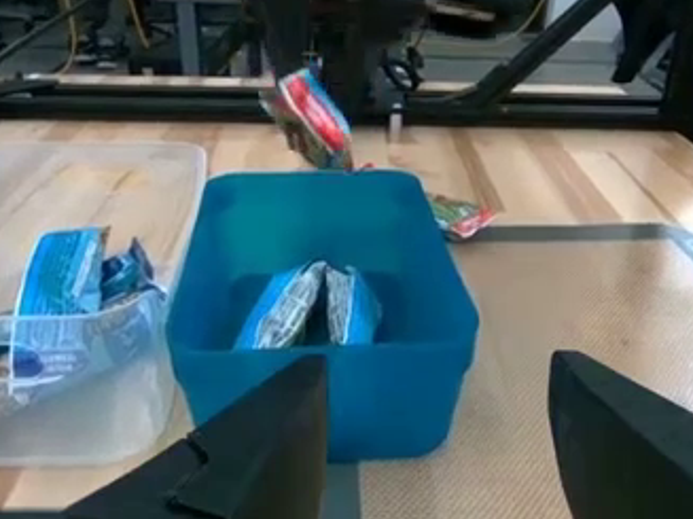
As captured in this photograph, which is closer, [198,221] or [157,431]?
[157,431]

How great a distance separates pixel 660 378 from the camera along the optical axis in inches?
13.85

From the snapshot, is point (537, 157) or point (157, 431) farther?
point (537, 157)

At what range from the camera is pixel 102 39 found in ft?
11.027

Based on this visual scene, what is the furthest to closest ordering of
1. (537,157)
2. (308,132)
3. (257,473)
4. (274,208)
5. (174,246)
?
1. (537,157)
2. (174,246)
3. (274,208)
4. (308,132)
5. (257,473)

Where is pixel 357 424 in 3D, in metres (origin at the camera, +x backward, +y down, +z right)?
(-0.281, 0.068, 0.005)

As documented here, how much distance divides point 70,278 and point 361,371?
167mm

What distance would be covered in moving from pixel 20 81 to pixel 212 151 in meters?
0.302

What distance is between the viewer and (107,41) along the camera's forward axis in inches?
131.46

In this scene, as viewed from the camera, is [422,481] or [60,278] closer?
[422,481]

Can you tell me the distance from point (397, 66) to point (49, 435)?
1.798ft

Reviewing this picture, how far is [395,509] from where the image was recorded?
0.275m

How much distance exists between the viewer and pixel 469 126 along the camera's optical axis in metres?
0.727

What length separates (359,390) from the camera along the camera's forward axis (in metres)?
0.270

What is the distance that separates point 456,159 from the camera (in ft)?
2.084

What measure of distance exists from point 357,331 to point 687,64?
1.806 ft

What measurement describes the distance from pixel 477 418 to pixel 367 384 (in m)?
0.082

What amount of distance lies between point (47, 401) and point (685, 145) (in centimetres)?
64.3

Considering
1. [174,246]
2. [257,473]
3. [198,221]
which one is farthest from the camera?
[174,246]

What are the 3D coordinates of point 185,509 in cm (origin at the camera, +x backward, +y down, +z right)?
(-6.1, 2.2, -1.4)

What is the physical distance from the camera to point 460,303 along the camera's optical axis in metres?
0.296

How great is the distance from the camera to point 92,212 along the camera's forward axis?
52.6 centimetres

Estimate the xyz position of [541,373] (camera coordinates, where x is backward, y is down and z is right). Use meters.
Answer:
(-0.354, 0.060, 0.102)
